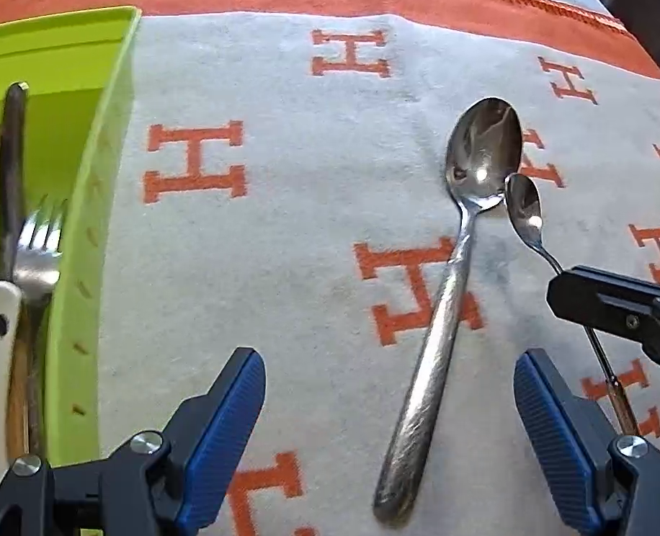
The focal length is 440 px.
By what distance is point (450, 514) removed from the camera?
141 mm

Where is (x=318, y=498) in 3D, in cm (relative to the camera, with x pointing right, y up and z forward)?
(-0.6, -8.0, 13.9)

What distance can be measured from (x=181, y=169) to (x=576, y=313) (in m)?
0.173

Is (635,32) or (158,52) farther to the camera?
(635,32)

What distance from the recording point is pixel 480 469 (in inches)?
5.92

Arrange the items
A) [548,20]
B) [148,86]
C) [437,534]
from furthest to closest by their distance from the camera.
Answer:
1. [548,20]
2. [148,86]
3. [437,534]

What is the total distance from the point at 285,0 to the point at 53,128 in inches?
6.68

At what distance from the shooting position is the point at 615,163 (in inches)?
9.72

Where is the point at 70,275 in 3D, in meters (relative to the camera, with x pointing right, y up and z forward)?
(-0.077, -0.003, 0.116)

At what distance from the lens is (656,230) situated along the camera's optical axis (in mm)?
227

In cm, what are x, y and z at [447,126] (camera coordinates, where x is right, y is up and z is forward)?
(6.3, 7.7, 22.6)

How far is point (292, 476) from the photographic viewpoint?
0.463ft

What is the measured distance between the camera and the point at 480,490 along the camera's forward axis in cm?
14.7

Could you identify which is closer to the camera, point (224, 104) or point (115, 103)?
point (115, 103)

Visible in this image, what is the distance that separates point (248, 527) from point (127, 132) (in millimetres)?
176

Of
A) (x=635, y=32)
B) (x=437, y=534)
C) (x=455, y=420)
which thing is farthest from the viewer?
(x=635, y=32)

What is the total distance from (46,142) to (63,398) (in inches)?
5.39

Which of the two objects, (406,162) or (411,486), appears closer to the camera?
(411,486)

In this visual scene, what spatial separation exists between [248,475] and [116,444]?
48 millimetres

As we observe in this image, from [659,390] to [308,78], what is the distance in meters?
0.251

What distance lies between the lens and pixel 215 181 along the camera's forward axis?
18.6 cm

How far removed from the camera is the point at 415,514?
5.52 inches

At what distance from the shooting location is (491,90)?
25.0cm
